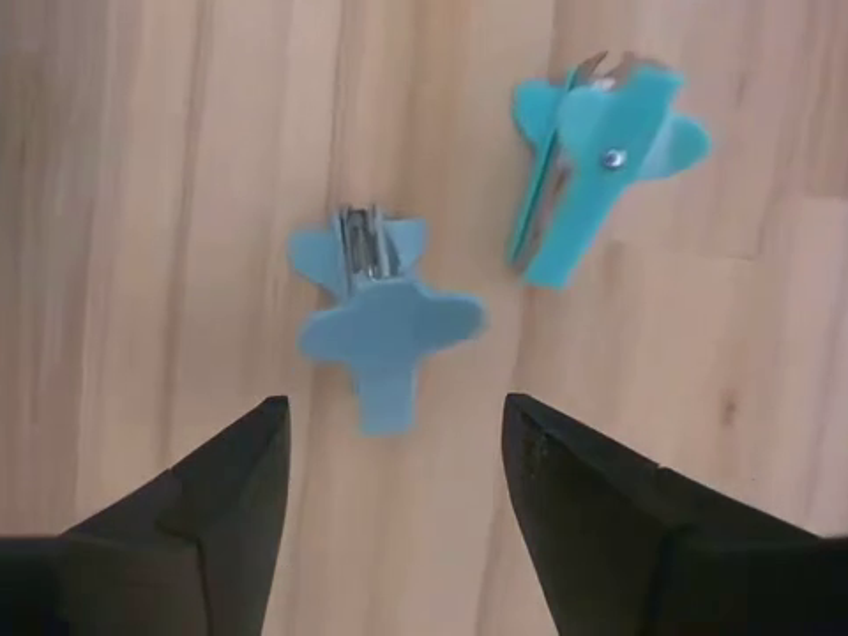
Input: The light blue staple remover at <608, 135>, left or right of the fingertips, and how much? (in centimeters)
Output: right 4.4
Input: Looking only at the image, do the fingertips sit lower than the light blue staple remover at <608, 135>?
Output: yes
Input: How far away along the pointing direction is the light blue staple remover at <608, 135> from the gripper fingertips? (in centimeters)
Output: 2.8
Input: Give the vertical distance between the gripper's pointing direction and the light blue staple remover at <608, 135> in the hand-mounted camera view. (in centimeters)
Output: up 5.0
